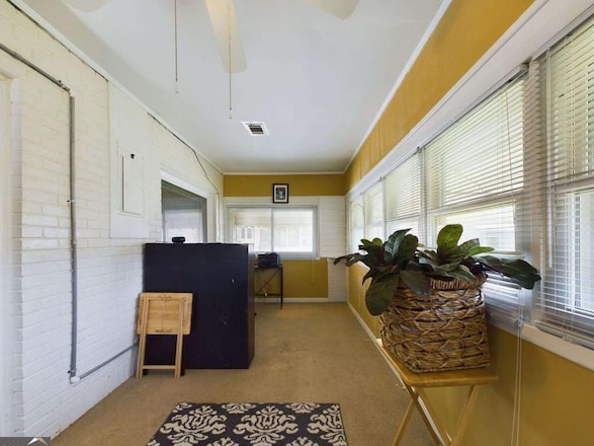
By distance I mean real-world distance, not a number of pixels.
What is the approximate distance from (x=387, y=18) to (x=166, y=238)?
9.96 ft

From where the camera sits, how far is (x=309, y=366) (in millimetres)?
2699

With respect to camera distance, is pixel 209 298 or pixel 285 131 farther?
pixel 285 131

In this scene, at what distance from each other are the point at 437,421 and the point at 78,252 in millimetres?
2333

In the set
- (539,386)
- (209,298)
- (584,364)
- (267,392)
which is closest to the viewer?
(584,364)

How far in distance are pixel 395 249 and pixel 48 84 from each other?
2275mm

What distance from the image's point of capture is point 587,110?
0.84 meters

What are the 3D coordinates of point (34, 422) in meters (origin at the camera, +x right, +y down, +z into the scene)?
(-1.50, 1.13, 1.65)

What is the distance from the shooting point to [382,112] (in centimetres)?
274

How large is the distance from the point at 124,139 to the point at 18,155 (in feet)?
3.22

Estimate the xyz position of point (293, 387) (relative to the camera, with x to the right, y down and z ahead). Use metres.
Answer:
(-0.02, 1.34, 2.32)

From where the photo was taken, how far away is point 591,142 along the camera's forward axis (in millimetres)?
821

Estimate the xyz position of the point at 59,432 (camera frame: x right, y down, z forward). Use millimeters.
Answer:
(-1482, 1301, 1803)

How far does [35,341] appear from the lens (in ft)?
5.45

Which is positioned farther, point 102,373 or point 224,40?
point 102,373

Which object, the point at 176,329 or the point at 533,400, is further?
the point at 176,329

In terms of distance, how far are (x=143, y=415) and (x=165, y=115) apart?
8.77ft

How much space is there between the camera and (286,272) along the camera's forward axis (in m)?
5.46

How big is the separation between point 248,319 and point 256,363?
454 mm

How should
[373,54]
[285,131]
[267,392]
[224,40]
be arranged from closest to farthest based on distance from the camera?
[224,40]
[373,54]
[267,392]
[285,131]

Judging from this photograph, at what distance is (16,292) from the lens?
1564 mm

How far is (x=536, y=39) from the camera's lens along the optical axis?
0.95 m

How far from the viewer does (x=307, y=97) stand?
100.0 inches
